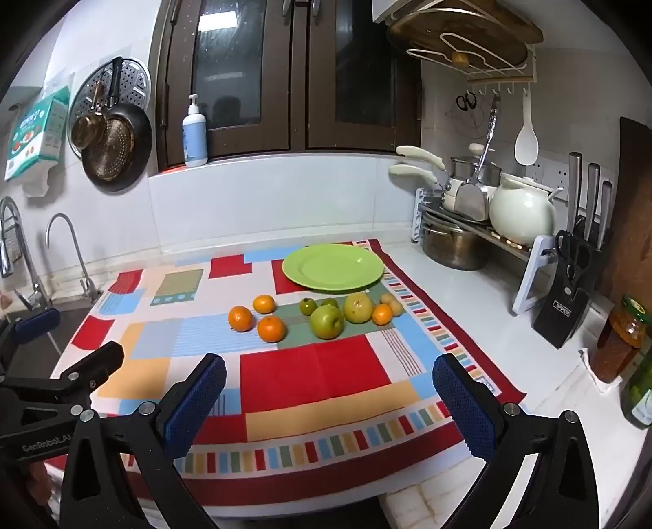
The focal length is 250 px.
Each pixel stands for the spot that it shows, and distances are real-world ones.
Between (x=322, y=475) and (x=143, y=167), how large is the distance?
0.683 meters

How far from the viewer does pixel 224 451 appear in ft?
0.669

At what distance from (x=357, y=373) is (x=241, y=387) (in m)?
0.150

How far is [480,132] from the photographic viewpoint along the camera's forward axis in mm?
500

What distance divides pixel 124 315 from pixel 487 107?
99.3 cm

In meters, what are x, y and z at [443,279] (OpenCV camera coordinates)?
(0.260, 0.000, 0.532)

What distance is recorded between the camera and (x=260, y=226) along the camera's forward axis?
61.1 centimetres

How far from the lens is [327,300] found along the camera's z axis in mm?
420

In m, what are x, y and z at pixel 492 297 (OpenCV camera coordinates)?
(0.357, 0.039, 0.467)

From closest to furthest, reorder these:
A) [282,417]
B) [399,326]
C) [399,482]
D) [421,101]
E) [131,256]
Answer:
1. [399,482]
2. [282,417]
3. [399,326]
4. [131,256]
5. [421,101]

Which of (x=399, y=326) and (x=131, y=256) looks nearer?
(x=399, y=326)

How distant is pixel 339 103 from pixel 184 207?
492 millimetres

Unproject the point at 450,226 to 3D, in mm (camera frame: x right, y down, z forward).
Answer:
(285, -125, 537)

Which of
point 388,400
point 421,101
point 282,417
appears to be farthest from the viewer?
point 421,101

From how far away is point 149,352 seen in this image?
1.033ft

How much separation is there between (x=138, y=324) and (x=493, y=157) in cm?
89.5

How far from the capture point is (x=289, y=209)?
612mm

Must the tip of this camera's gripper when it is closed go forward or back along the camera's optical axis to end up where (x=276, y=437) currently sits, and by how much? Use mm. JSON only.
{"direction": "forward", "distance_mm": 98}

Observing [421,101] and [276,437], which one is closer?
[276,437]

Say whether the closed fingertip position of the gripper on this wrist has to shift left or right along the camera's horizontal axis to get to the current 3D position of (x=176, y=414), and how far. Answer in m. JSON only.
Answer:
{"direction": "left", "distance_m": 0.051}

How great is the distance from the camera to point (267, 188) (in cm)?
57.0

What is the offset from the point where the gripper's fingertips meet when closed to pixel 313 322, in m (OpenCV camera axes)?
(-0.024, 0.026, 0.229)

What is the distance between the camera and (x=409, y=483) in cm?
17.6

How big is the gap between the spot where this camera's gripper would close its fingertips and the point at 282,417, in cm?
17.9

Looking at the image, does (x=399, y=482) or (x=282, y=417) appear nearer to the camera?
(x=399, y=482)

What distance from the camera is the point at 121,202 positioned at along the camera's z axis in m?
0.459

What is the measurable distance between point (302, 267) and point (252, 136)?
0.371m
